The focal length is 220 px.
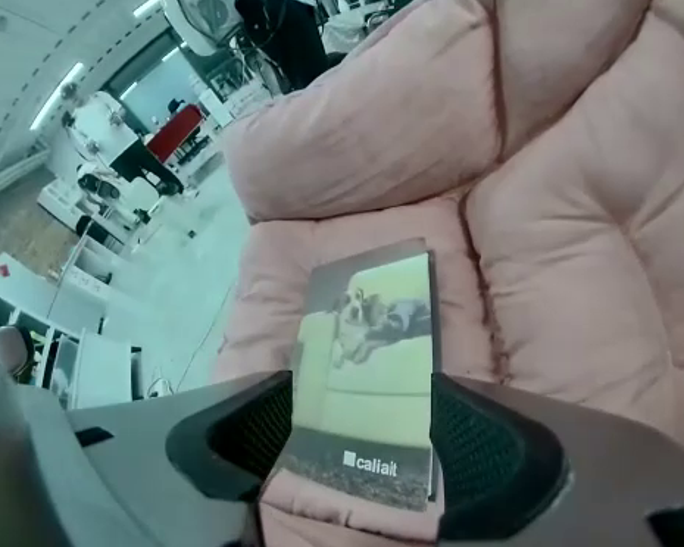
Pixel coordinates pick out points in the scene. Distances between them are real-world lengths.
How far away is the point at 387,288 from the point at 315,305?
95mm

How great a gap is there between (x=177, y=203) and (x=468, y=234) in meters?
1.88

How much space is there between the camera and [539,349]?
0.437 feet

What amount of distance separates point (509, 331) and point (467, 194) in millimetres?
158

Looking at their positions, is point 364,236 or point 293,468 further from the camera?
point 364,236

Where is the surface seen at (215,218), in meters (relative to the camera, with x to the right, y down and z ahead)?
(-0.994, -0.426, 1.598)

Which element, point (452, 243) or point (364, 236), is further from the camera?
point (364, 236)

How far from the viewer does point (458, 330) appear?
20.5 cm

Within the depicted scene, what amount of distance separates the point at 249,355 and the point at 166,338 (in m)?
1.35

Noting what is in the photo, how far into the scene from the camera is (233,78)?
10.643 feet

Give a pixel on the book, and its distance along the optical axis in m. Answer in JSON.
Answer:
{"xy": [368, 375], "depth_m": 0.185}

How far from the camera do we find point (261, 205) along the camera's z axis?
0.33 meters

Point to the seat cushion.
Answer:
(589, 230)

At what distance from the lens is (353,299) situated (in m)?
0.24

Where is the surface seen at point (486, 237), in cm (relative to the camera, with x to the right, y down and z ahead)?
(14.9, -3.7, 20.2)

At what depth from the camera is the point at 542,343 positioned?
13.2 centimetres

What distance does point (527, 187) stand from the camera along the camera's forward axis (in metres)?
0.16

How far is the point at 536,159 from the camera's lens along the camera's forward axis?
14.6cm

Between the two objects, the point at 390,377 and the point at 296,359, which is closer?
the point at 390,377
